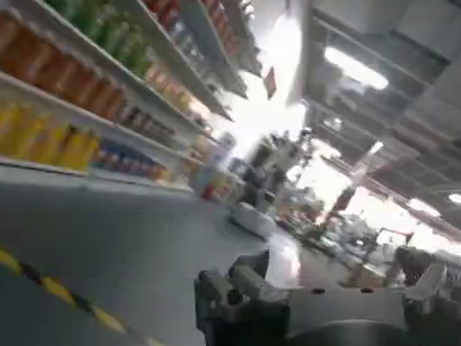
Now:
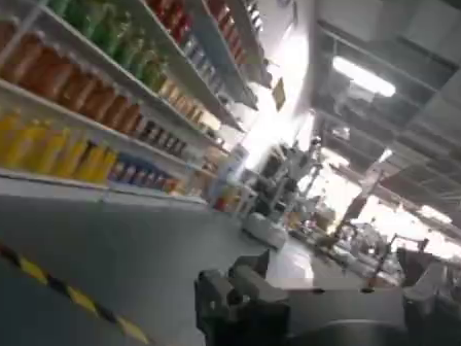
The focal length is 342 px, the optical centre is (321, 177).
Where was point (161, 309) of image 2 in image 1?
[140, 299]
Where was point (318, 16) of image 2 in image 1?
[311, 6]
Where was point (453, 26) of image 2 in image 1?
[446, 20]
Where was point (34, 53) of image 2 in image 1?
[10, 32]
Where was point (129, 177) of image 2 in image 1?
[112, 164]
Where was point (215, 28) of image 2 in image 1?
[204, 13]
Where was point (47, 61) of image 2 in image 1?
[24, 42]
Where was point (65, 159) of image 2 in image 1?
[44, 144]
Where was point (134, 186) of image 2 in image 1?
[118, 173]
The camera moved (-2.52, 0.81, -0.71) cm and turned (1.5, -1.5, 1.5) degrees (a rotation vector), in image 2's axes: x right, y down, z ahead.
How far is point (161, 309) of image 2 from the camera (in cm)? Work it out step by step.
Same point in image 1: (140, 299)
Lens distortion: small
Without the rotation = (140, 299) rotated by (-1.5, 1.5, -1.5) degrees = (153, 312)
Shift in x = 153 - 161 = -8 px, too small to triangulate
Depth by eye ≈ 122.3 cm
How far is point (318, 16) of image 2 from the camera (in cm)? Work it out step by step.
Same point in image 1: (311, 6)
Lens distortion: small
Without the rotation = (311, 6) rotated by (-1.5, 1.5, -1.5) degrees = (316, 17)
Shift in x = 316 - 318 = -2 px, too small to triangulate
Depth by eye ≈ 535.1 cm
